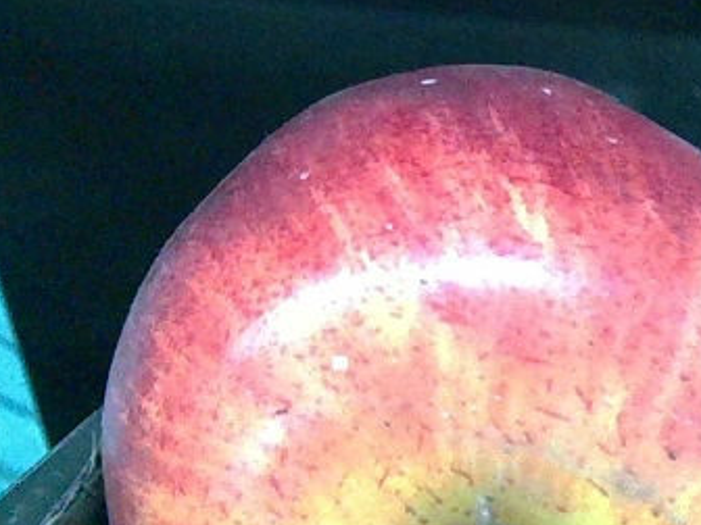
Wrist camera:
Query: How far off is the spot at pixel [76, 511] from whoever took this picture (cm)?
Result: About 7.7 cm.
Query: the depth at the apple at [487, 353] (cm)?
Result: I'd say 5.9 cm.
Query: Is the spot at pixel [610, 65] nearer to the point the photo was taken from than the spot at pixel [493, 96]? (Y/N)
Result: N
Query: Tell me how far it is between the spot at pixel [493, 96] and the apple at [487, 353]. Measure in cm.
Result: I get 2.4 cm.
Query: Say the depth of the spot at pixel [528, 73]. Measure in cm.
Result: It's roughly 7.7 cm from the lens.
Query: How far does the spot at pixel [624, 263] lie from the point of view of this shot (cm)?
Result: 6.1 cm or so.
